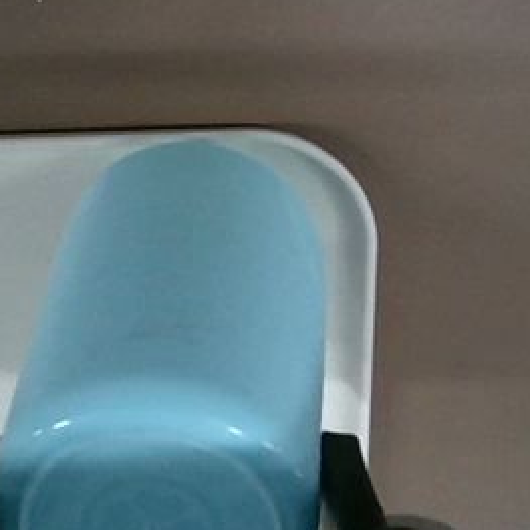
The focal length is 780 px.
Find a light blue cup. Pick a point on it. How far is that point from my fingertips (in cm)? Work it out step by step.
Where the fingertips would meet: pixel (166, 471), depth ≈ 16.4 cm
Light blue cup: pixel (158, 494), depth ≈ 12.4 cm
Forward = object depth − fingertip depth = 12.4 − 16.4 = -4.0 cm
Right of the fingertips ≈ 0.1 cm
Down from the fingertips ≈ -1.2 cm
Distance = √(forward² + right² + down²) = √((-4.0)² + 0.1² + (-1.2)²) = 4.2 cm
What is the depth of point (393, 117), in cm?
21.6
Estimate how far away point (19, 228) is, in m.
0.23
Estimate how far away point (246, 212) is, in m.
0.17
